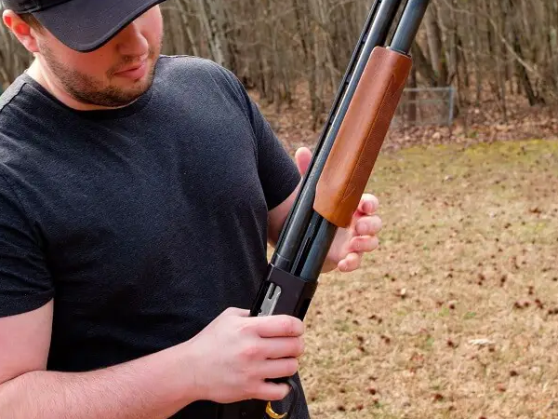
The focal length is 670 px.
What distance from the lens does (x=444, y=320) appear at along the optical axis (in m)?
5.78

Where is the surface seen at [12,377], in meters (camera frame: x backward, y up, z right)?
(-1.43, -0.35, -0.56)

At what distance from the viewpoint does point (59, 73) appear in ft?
5.38

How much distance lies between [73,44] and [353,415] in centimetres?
370

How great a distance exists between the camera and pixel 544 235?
7.50 metres

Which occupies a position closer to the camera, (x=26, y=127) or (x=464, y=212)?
(x=26, y=127)

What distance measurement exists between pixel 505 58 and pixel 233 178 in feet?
48.2

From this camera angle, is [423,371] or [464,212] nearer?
[423,371]

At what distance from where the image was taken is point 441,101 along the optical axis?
15025 mm

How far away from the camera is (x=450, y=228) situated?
8131 mm

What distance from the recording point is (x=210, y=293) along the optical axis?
1.80m

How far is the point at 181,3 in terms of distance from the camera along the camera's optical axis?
18903 mm

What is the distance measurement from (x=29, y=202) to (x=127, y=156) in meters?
0.28

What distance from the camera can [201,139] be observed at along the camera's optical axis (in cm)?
186

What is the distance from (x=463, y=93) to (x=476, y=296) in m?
10.3

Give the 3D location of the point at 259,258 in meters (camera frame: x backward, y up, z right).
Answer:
(-1.97, -0.14, -0.06)

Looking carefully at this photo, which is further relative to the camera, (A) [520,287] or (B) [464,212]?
(B) [464,212]

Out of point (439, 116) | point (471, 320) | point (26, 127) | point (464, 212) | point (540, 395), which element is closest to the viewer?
point (26, 127)

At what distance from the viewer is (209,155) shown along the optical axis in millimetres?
1846

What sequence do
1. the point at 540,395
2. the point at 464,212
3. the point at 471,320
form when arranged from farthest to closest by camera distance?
the point at 464,212
the point at 471,320
the point at 540,395

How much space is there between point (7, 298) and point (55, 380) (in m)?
0.21

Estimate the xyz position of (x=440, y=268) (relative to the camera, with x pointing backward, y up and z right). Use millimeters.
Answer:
(-6917, -612, 1673)

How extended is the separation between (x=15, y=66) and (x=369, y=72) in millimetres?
19781
